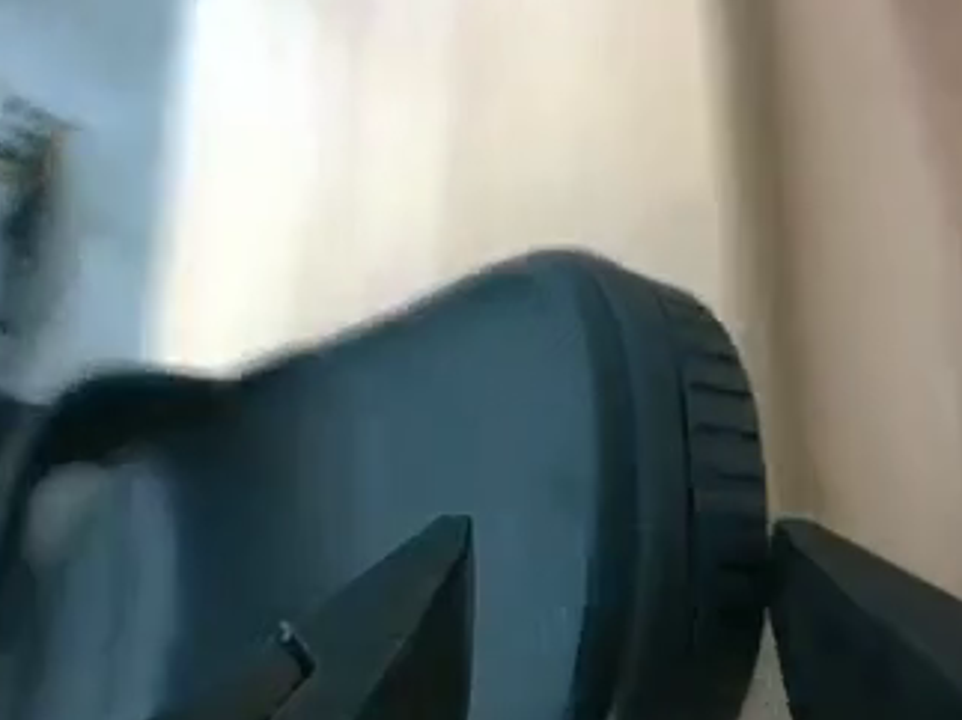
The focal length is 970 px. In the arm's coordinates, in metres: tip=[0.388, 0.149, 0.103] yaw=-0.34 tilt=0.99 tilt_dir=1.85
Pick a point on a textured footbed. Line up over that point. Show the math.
Textured footbed: pixel (537, 406)
Spot straight below the gripper: (643, 562)
Error right in the picture ≈ -0.016 m
Error up in the picture ≈ 0.023 m
Picture right, in the arm's axes = (cos(yaw), sin(yaw)) = (cos(-0.34), sin(-0.34)) = (0.943, -0.333)
Picture up, in the arm's axes = (-sin(yaw), cos(yaw)) = (0.333, 0.943)
Move = error right · picture right + error up · picture up = -0.016 · (0.943, -0.333) + 0.023 · (0.333, 0.943) = (-0.007, 0.027) m
New position = tip + move = (0.388, 0.149) + (-0.007, 0.027) = (0.381, 0.176) m
Distance to move = √((-0.007)² + 0.027²) = 0.028 m
Lined up before moving (within 0.02 m)? 0.028 ≥ 0.02, so no
